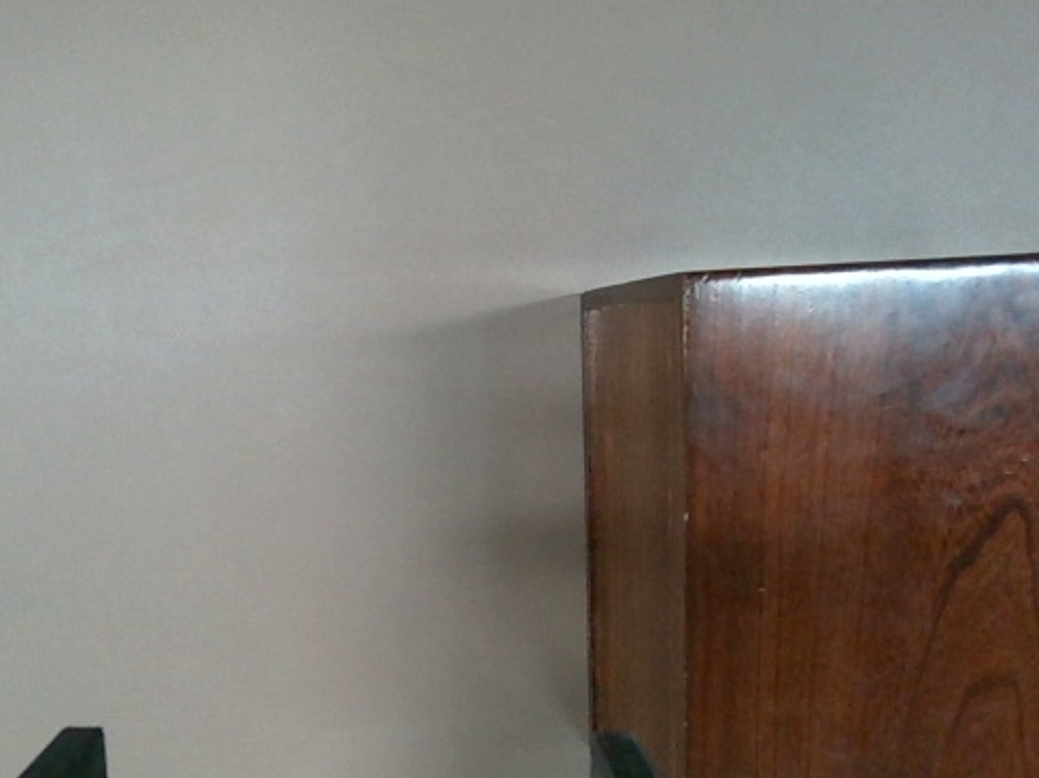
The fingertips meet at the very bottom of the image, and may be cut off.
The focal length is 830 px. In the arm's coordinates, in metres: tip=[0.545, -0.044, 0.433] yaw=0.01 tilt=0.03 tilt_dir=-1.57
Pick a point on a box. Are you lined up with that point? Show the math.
Box: pixel (861, 583)
Going straight down, the gripper lands at: (386, 477)
Error right in the picture ≈ 0.232 m
Error up in the picture ≈ -0.026 m
Picture right, in the arm's axes = (cos(yaw), sin(yaw)) = (cos(0.01), sin(0.01)) = (1.000, 0.010)
Picture up, in the arm's axes = (-sin(yaw), cos(yaw)) = (-0.010, 1.000)
Move = error right × picture right + error up × picture up = 0.232 × (1.000, 0.010) + (-0.026) × (-0.010, 1.000) = (0.232, -0.024) m
New position = tip + move = (0.545, -0.044) + (0.232, -0.024) = (0.777, -0.068) m
Length of the move = √(0.232² + (-0.024)²) = 0.233 m
Lined up (within 0.02 m)? 0.233 ≥ 0.02, so no
